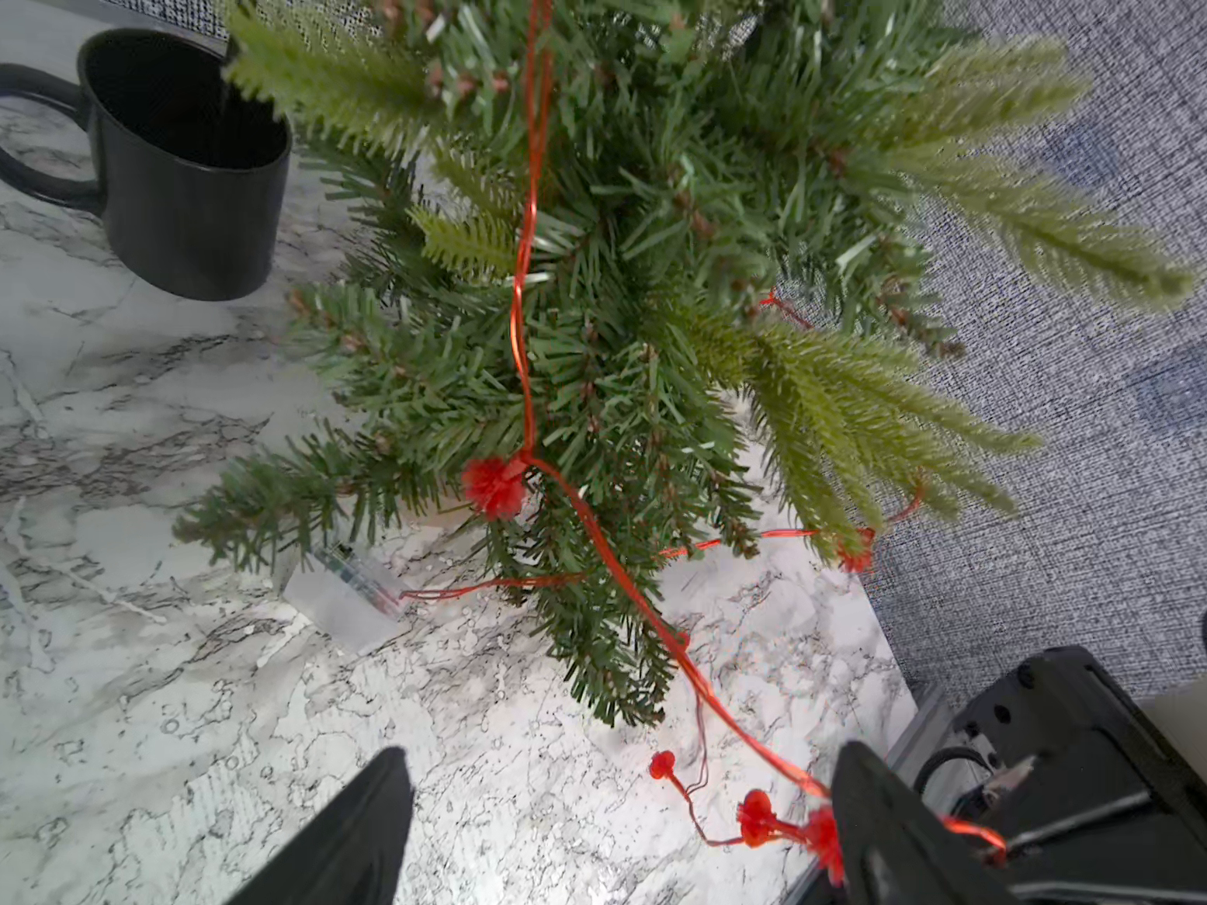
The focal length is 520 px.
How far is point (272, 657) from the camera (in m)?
0.269
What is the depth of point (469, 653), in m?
0.331
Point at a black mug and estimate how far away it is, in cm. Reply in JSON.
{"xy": [189, 177], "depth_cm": 24.3}
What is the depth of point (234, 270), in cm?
30.2
